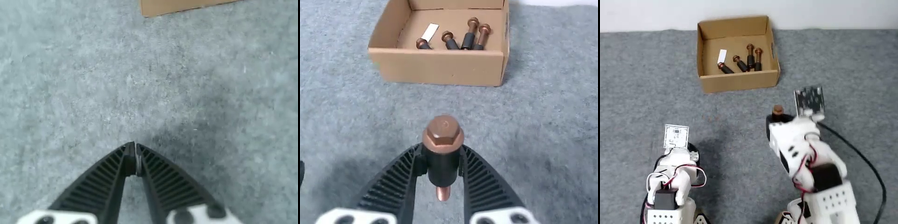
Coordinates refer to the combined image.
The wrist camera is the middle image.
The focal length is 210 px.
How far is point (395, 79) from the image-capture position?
33.3 cm

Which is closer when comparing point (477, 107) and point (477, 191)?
point (477, 191)

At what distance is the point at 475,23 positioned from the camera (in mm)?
364

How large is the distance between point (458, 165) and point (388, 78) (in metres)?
0.251

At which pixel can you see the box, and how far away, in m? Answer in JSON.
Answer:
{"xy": [439, 65], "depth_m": 0.288}

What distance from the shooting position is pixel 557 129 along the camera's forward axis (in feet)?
0.893

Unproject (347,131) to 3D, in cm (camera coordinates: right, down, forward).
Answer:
(-15.4, 2.8, 30.5)

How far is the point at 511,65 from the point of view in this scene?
0.331 m

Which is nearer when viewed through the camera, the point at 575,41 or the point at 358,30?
the point at 575,41

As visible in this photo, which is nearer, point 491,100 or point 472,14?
point 491,100

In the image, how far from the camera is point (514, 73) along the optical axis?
32.3 cm

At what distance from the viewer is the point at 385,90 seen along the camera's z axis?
1.096ft

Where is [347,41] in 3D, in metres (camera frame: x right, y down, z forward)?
(-0.201, -0.133, 0.400)

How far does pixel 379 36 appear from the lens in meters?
0.323

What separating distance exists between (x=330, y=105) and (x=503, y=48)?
280 mm

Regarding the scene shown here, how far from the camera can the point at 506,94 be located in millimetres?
307

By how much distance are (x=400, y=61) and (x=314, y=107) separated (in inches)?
6.44
